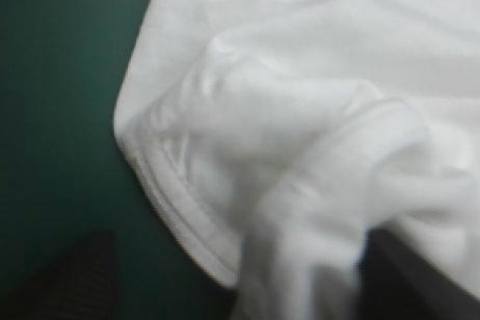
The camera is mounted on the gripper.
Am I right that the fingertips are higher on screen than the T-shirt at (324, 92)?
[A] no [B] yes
[A]
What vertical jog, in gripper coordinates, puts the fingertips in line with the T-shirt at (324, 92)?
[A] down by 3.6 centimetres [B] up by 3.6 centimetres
[B]
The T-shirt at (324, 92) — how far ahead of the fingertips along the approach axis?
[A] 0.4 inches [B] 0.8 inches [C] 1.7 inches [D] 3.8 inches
[B]
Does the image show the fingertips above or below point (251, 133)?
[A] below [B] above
[A]
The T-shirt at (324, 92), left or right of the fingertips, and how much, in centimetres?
right by 2.0 centimetres
